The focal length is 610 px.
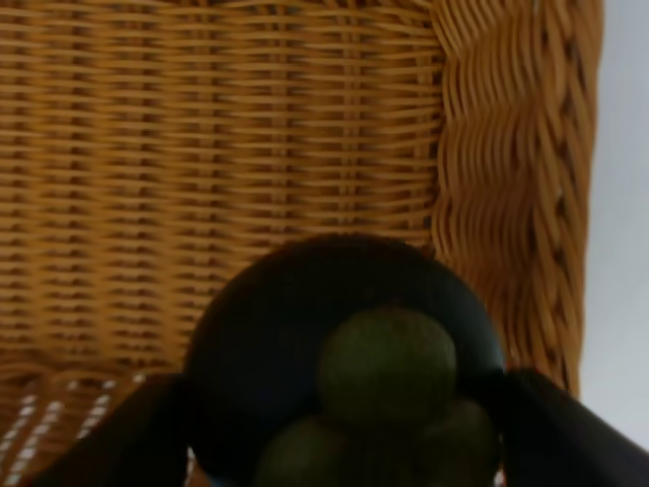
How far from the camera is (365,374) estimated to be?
0.313 feet

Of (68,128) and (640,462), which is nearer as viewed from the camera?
(640,462)

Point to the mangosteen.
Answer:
(305, 325)

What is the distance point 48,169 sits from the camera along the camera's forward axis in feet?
0.745

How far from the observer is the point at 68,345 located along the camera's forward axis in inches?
9.35

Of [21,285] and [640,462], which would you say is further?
[21,285]

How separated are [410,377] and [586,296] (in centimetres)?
16.3

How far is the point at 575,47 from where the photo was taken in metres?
0.160

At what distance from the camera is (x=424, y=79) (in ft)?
0.714

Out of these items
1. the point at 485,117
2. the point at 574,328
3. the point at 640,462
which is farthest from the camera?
the point at 485,117

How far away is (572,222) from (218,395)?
110 mm

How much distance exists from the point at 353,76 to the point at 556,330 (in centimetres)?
11.1

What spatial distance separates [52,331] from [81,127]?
0.079 meters

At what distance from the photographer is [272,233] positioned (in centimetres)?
22.7

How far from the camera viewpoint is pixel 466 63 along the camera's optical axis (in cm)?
20.4

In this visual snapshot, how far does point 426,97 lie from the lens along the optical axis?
0.218m

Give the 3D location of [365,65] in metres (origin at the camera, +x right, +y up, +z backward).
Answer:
(0.015, 0.065, -0.219)

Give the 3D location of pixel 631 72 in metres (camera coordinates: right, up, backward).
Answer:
(0.111, 0.063, -0.223)
